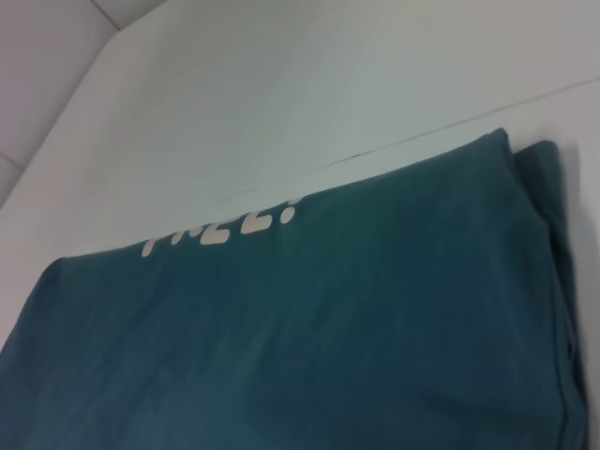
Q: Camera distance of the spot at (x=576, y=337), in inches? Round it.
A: 10
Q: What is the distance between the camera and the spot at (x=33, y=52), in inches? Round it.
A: 41
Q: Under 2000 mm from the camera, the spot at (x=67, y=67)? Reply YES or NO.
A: YES.
